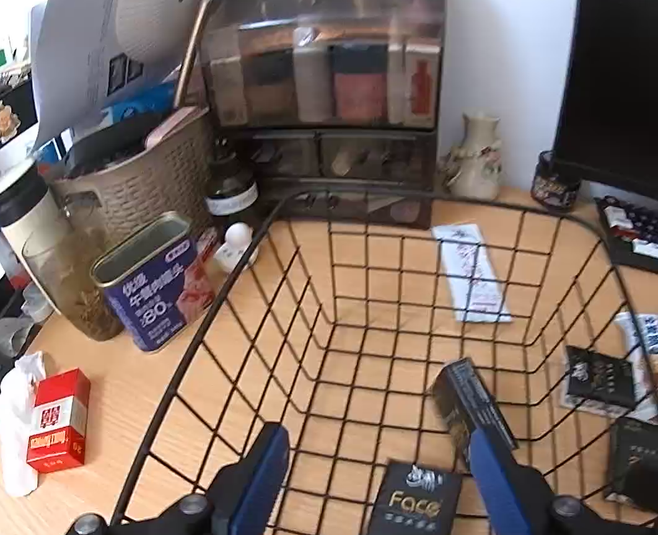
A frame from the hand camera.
distance from camera to the dark oblong box @ (469, 398) ... 192 millimetres
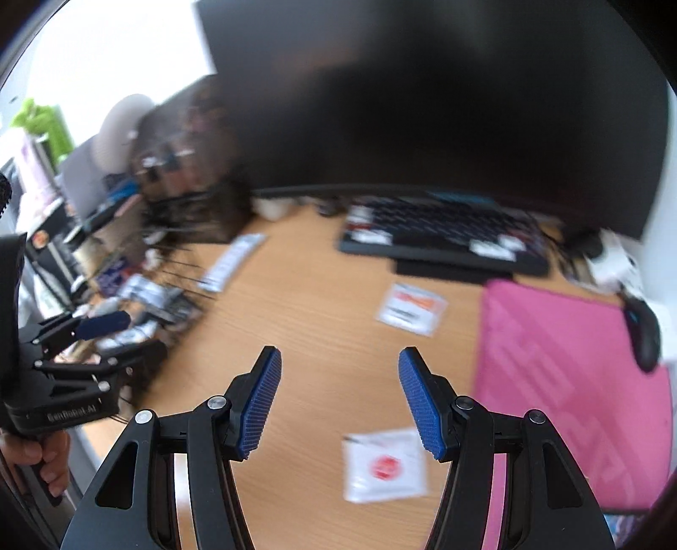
distance from camera to the point at (376, 453) ... 187 millimetres
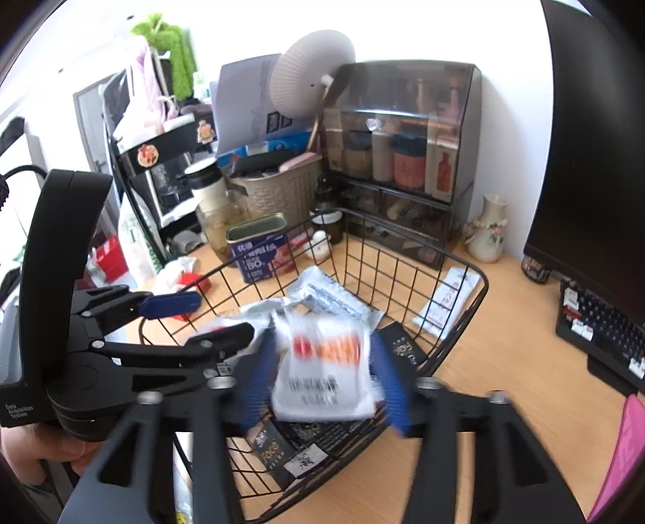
distance from camera to the point at (513, 303) ... 296 millimetres
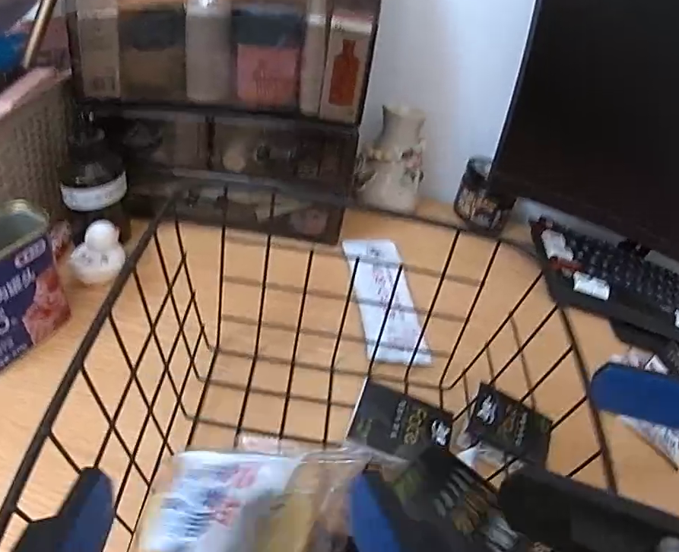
distance from camera to the point at (567, 516) ... 90 millimetres
